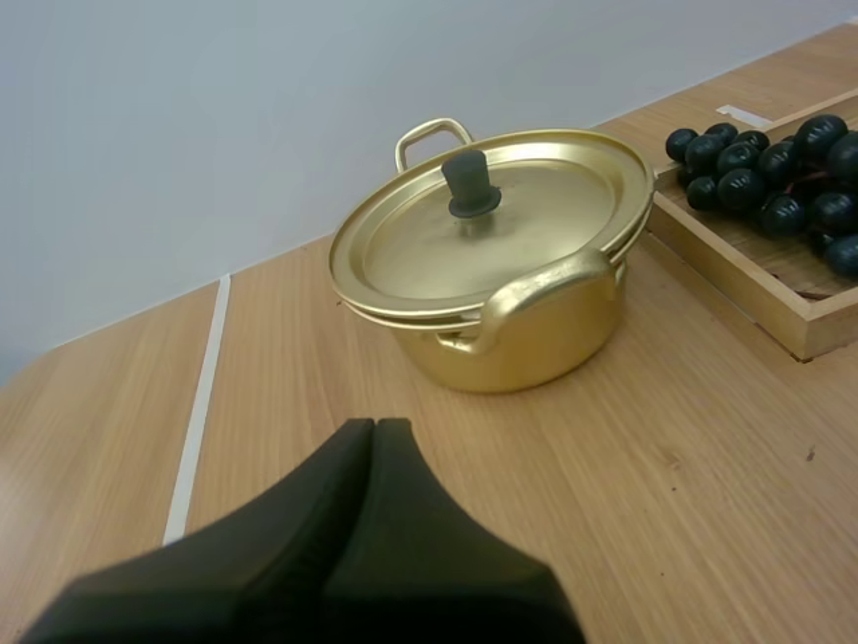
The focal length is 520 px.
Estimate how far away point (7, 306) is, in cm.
45.9
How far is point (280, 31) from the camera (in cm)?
38.0
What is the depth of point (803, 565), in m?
0.173
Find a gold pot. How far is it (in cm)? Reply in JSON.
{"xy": [546, 244], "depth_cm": 23.4}
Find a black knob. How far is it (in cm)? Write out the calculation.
Pixel: (465, 171)
Edge pixels: (459, 153), (479, 214)
Span in pixels = sqrt((479 - 459)**2 + (214 - 153)**2) = 64 px
Actual span ~ 3.2 cm
Depth = focal length * actual span / span in pixels = 520 * 3.2 / 64 = 26.0 cm
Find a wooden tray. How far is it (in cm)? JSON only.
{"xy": [772, 278], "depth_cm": 23.8}
